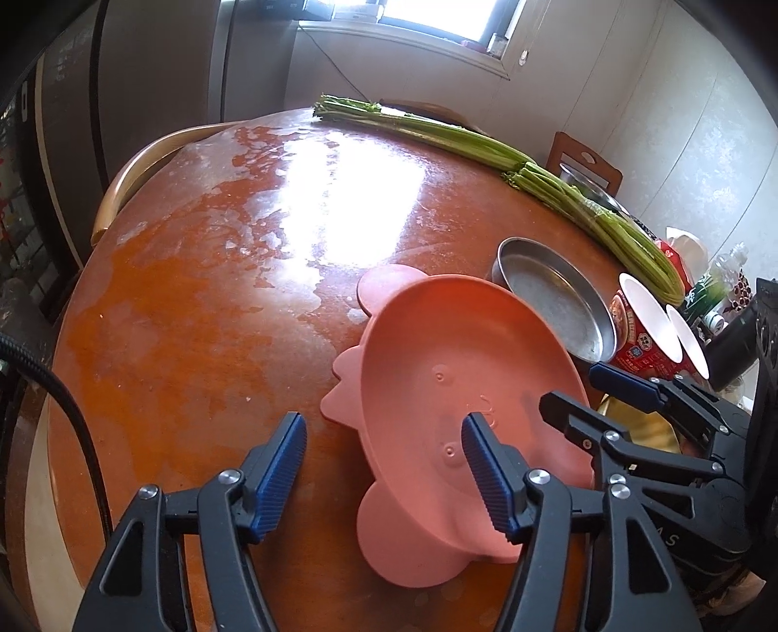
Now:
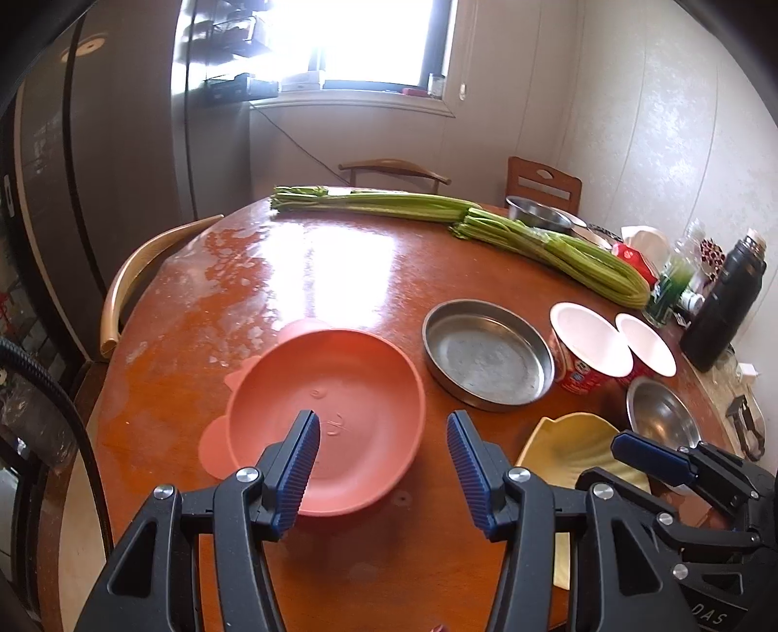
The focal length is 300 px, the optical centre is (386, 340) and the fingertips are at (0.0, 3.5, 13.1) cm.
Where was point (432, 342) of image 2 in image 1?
[505, 272]
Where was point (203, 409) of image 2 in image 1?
[207, 302]
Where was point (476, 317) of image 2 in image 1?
[540, 263]
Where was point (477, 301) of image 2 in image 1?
[545, 246]
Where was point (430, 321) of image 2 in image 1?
[501, 252]
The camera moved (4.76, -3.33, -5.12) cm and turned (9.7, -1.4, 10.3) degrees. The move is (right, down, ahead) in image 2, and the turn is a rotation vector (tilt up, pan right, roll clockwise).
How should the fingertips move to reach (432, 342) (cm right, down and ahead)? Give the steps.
Match in image 1: (505, 272)
Lens distortion: too large to triangulate
Estimated depth: about 28.9 cm
Right of the camera = (x - centre x) * depth / focal length = (432 - 386) * 28.9 / 300 = 4.4 cm
Down from the camera = (y - centre y) * depth / focal length = (342 - 340) * 28.9 / 300 = 0.2 cm
From the fingertips = (right, down, depth) - fingertips = (4.4, 0.2, 28.9) - (0.0, 3.5, 13.1) = (4.4, -3.3, 15.8) cm
Between the fingers? no
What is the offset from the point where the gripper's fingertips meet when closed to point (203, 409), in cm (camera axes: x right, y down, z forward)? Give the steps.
Match in image 1: (207, 302)
Lens distortion: too large to triangulate
Estimated depth: about 20.6 cm
Right of the camera: about -14.9 cm
Down from the camera: about 5.6 cm
From the fingertips = (right, down, depth) - fingertips = (-14.9, 5.6, 20.6) - (0.0, 3.5, 13.1) = (-14.9, 2.1, 7.5) cm
Between the fingers? no
